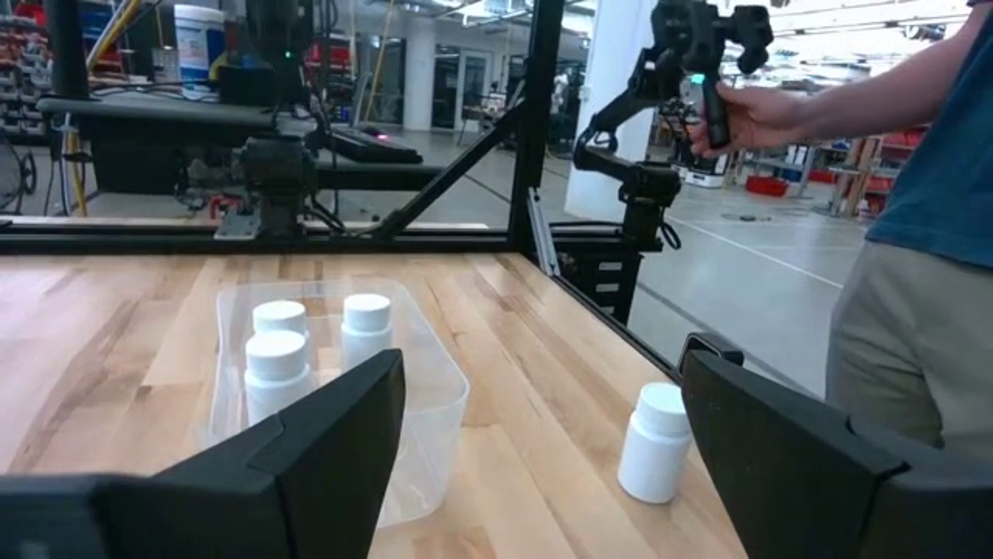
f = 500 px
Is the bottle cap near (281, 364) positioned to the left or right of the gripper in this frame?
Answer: Left.
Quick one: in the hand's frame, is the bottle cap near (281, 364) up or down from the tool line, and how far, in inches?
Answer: Down: 2.5 in.
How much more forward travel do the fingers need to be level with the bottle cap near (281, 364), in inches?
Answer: Roughly 4.6 in.
